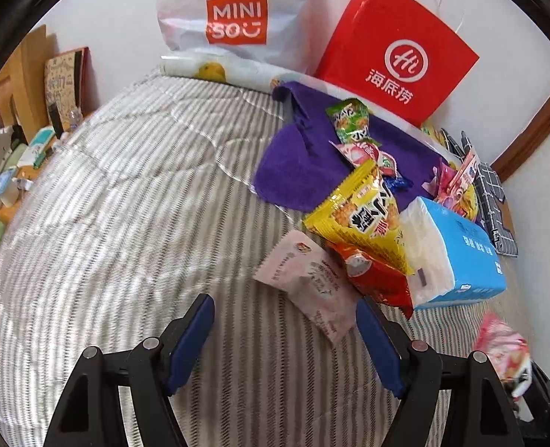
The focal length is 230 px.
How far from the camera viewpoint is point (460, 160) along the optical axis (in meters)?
0.397

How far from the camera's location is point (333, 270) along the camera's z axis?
0.451 feet

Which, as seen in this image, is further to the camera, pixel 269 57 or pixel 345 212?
pixel 269 57

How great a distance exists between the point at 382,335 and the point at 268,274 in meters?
0.074

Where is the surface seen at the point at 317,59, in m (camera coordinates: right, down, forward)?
(0.084, -0.345, 0.384)

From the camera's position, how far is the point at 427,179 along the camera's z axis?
0.320 meters

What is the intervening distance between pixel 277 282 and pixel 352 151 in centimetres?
17.5

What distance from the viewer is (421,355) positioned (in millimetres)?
58

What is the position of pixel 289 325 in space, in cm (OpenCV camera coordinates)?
(0.8, 6.0, 12.6)

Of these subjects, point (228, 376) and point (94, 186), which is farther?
point (94, 186)

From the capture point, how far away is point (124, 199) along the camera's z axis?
5.58 inches

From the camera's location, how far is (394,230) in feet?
0.480

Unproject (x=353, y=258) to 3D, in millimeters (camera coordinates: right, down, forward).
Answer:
(44, 19, 123)

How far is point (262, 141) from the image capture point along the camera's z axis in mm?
231

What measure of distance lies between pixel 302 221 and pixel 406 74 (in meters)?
0.357

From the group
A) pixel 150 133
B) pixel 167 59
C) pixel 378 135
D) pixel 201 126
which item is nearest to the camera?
pixel 150 133

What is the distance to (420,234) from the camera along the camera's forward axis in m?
0.160

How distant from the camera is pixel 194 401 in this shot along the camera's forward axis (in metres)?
0.085

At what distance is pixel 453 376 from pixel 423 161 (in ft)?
1.334

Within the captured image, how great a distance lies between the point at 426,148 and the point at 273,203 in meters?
0.356

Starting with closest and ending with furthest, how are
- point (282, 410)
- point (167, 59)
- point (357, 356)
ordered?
point (282, 410) < point (357, 356) < point (167, 59)

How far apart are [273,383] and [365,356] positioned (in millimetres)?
67

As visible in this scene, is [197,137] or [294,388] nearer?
[294,388]
